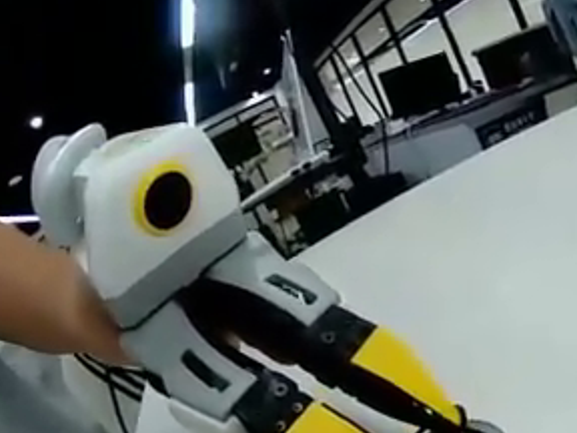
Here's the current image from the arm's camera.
Question: Please compute the straight-line distance between the spot at (173, 219) and the spot at (197, 147).
A: 6 cm
B: 3 cm
Answer: B

Question: distance the spot at (451, 39) and the spot at (365, 261)
A: 44 cm
B: 395 cm
C: 91 cm
D: 190 cm
Answer: B

Question: Where along the depth axis is the spot at (197, 147), counting from the camera?
A: 6 cm
B: 18 cm
C: 32 cm
D: 10 cm
Answer: B

